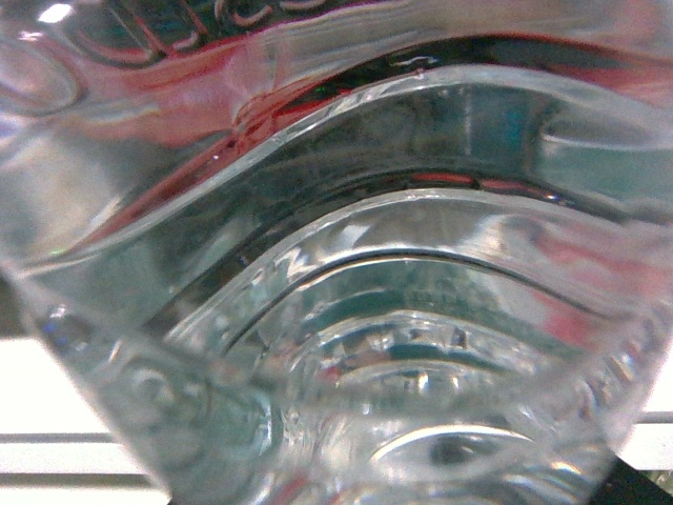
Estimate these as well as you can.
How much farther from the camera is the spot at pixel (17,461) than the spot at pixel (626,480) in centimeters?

25.6

